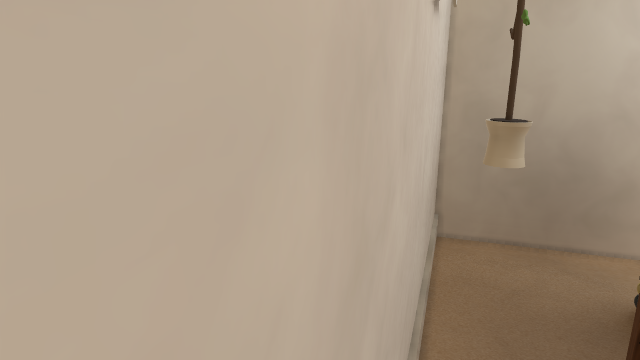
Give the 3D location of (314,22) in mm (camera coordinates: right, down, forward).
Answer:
(-4, -107, 292)

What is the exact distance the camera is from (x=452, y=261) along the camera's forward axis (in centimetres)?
289.5

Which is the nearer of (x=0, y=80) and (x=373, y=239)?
(x=0, y=80)

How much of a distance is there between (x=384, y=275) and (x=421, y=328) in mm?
1277

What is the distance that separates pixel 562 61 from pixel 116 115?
128.80 inches

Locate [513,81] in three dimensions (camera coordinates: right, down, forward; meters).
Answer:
(1.017, -0.518, 2.258)

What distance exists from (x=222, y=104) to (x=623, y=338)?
2521 mm

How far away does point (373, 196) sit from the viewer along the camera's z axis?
57.8cm

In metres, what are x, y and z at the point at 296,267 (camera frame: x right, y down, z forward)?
(-0.016, 0.061, 0.299)

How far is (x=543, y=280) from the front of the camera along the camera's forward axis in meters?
2.640

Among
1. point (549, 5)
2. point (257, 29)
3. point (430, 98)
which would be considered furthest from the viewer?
point (549, 5)

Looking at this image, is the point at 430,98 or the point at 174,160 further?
the point at 430,98

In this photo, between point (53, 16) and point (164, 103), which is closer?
point (53, 16)

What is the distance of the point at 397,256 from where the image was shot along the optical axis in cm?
94.4

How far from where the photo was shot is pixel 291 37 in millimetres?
255

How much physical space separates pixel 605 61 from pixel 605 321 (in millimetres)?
1637

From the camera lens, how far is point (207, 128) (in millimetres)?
177

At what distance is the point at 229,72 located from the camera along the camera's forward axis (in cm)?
19.0

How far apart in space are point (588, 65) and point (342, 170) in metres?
3.048

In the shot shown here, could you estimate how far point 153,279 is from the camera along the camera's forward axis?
0.152 meters

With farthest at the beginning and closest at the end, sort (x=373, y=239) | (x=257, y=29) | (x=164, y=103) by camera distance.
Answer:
1. (x=373, y=239)
2. (x=257, y=29)
3. (x=164, y=103)

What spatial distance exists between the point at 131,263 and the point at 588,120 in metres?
3.326

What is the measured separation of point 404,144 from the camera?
0.888 m
